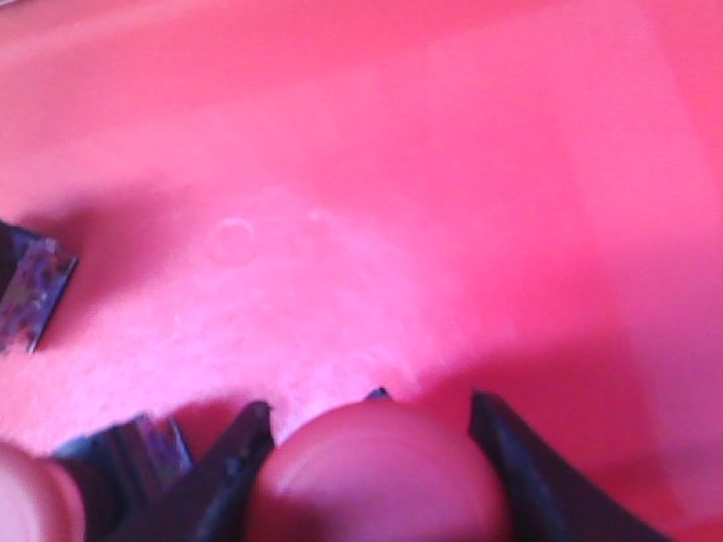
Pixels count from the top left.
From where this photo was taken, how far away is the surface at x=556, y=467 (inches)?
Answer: 3.4 in
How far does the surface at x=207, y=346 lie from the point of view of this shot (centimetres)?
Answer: 19.8 cm
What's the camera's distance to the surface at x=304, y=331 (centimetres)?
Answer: 19.5 cm
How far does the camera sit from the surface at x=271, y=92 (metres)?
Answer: 0.210 m
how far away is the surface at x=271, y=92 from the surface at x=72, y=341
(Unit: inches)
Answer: 3.9 in
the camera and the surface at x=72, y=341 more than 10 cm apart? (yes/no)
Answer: yes
